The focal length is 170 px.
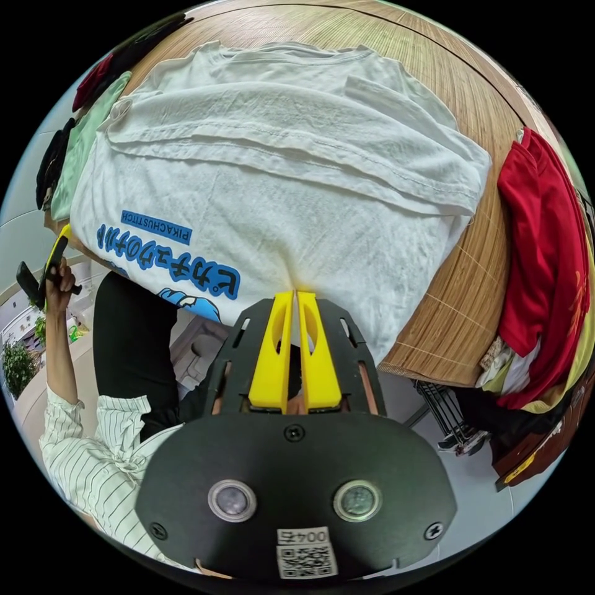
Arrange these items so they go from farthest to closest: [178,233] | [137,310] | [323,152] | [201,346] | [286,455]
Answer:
1. [201,346]
2. [137,310]
3. [178,233]
4. [323,152]
5. [286,455]

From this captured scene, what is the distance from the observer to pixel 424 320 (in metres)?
0.215

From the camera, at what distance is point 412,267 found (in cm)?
16.9

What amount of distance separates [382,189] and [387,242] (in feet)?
0.190

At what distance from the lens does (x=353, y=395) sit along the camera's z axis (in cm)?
6.0

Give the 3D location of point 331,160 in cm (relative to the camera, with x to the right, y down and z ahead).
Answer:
(4.0, -14.9, 14.6)

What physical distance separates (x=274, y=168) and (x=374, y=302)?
189mm

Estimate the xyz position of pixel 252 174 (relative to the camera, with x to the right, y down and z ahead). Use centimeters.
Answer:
(-4.6, -14.2, 16.2)

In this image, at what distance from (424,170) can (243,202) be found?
215mm

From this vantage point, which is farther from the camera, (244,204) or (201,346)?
(201,346)

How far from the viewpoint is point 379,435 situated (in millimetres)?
41

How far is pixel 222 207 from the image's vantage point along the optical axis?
6.94 inches

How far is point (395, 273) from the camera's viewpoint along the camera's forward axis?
0.175 metres

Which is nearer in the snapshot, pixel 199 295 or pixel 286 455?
pixel 286 455

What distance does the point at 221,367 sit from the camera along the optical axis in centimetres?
7.0

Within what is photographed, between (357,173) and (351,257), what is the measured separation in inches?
3.65

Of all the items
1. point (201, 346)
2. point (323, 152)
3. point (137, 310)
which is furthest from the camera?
point (201, 346)

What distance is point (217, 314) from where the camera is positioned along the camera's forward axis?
0.695 feet

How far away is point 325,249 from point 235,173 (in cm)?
13.7

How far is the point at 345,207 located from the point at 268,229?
87 millimetres

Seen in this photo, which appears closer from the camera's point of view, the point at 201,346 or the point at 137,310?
the point at 137,310

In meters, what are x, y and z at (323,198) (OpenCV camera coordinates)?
(0.031, -0.109, 0.164)

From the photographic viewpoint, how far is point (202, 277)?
20.5 cm
